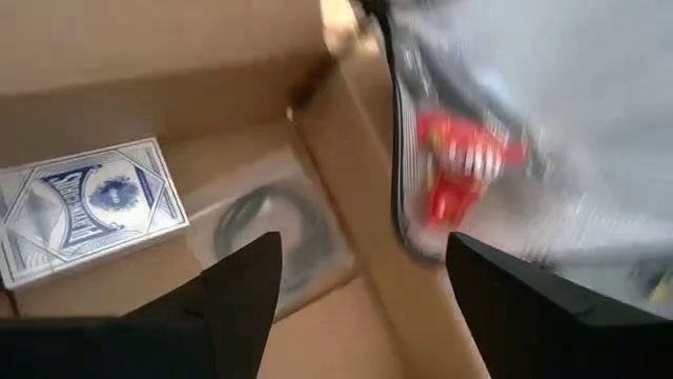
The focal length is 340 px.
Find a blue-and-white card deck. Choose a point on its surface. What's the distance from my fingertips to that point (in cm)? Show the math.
Where the fingertips would meet: at (367, 247), depth: about 10.9 cm
Blue-and-white card deck: at (90, 205), depth: about 19.5 cm
Ahead = object depth - fingertip depth = 19.5 - 10.9 = 8.6 cm
Right of the fingertips: about -15.1 cm
Down from the fingertips: about -0.9 cm
Distance = sqrt(ahead^2 + right^2 + down^2) = sqrt(8.6^2 + (-15.1)^2 + (-0.9)^2) = 17.4 cm
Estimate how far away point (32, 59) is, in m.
0.15
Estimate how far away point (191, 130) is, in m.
0.24
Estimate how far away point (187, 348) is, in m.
0.05
